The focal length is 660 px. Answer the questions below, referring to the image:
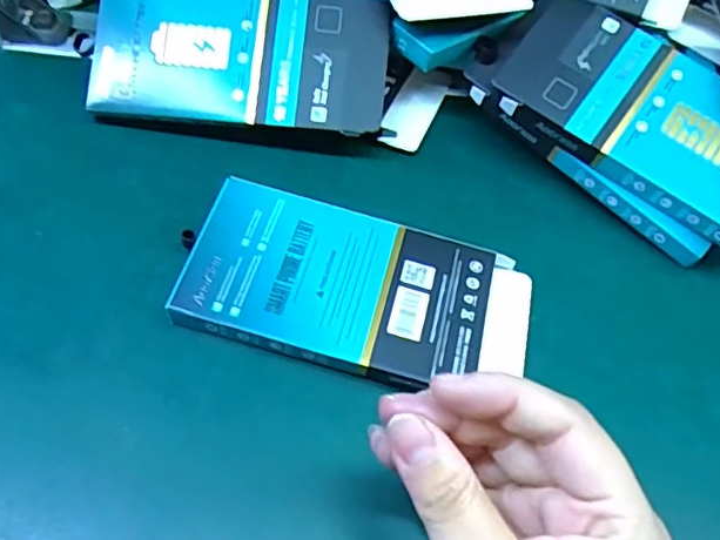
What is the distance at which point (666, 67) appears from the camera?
1.150ft

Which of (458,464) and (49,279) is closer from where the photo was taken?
(458,464)

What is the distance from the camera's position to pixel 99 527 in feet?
0.778

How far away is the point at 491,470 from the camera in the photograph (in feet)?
0.735

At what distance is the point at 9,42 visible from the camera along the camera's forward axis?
37.2 cm

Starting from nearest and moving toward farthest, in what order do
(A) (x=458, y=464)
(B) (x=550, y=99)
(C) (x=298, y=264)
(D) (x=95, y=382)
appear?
(A) (x=458, y=464) < (D) (x=95, y=382) < (C) (x=298, y=264) < (B) (x=550, y=99)

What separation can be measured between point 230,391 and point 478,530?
0.126 meters

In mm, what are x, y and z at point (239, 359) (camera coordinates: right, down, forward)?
(-52, 39, 282)

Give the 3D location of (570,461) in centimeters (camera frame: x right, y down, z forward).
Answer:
(6.1, 5.6, 19.5)

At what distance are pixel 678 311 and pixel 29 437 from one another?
0.297 meters

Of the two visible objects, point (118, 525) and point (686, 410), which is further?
point (686, 410)

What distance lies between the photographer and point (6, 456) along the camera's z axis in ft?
0.810

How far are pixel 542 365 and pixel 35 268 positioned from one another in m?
0.234

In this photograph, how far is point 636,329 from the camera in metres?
0.318

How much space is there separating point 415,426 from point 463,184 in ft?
0.618

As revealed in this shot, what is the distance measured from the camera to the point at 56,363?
270mm

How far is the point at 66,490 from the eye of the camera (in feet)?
0.798

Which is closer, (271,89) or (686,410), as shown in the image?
(686,410)

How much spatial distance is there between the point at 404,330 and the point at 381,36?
162mm

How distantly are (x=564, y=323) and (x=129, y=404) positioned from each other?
197mm

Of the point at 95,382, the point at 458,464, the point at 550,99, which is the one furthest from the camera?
the point at 550,99

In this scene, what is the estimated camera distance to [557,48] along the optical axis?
0.350 meters

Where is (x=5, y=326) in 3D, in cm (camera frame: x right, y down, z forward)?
(-15.3, 2.5, 27.6)
